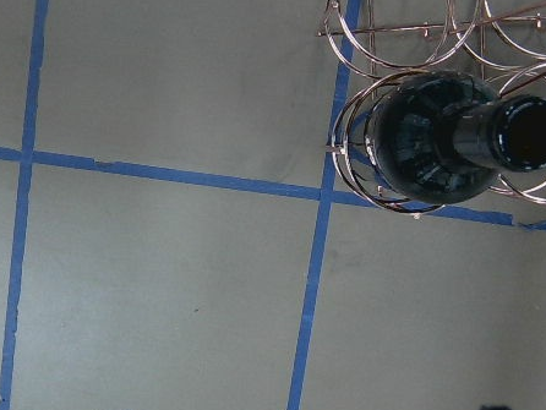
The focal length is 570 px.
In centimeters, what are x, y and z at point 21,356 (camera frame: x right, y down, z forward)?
(-21.2, 12.8, 47.3)

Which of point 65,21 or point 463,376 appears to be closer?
point 65,21

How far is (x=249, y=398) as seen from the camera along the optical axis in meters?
0.48

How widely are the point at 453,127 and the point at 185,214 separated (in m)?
0.26

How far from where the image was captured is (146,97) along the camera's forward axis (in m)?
0.45

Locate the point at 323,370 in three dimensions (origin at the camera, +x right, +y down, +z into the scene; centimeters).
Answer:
(4.3, 14.0, 47.7)

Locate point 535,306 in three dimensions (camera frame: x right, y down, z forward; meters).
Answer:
(0.218, 0.085, 0.473)

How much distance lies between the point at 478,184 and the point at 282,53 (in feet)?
0.70

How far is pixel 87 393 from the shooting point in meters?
0.48

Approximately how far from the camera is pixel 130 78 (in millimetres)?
448

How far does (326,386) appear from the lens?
1.571ft

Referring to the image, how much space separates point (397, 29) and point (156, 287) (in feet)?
0.93

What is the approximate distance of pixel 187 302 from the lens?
0.47 metres

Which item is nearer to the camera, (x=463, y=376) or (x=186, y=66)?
(x=186, y=66)

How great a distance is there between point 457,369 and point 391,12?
29.7 centimetres

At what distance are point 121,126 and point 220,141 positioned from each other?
0.08 meters

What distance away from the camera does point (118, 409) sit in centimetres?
47.9

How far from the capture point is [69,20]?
1.452 feet

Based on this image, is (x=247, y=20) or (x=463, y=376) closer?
(x=247, y=20)

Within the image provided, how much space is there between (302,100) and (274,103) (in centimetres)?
2.3

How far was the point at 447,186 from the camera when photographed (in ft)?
0.94
